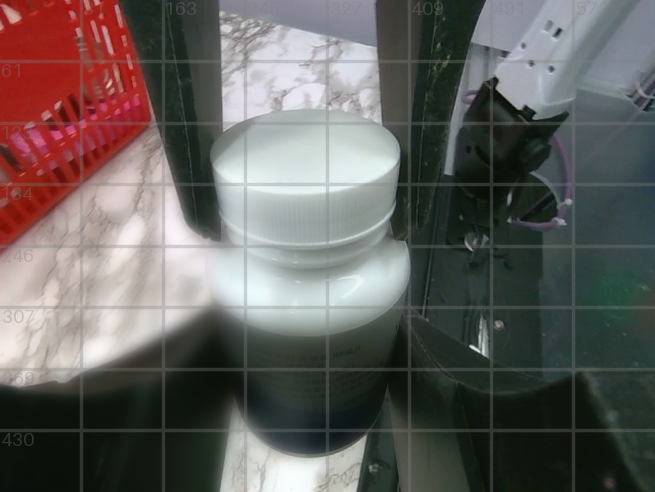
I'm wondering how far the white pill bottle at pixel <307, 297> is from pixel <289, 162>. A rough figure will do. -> About 3 centimeters apart.
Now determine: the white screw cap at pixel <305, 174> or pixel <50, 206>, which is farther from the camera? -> Probably pixel <50, 206>.
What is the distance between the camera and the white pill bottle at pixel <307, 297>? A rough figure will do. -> Maybe 8 centimeters.
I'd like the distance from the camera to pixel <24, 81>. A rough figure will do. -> Pixel <24, 81> sits about 33 centimeters away.
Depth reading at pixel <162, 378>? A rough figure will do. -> Estimated at 8 centimeters.
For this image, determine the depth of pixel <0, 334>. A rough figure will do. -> Close to 37 centimeters.
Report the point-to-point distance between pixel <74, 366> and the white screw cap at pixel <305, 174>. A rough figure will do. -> Straight line: 39 centimeters.
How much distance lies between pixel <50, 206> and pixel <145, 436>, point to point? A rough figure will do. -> Just about 46 centimeters.
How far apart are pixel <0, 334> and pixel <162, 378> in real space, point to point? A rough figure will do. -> Roughly 40 centimeters.
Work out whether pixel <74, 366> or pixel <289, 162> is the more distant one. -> It's pixel <74, 366>.
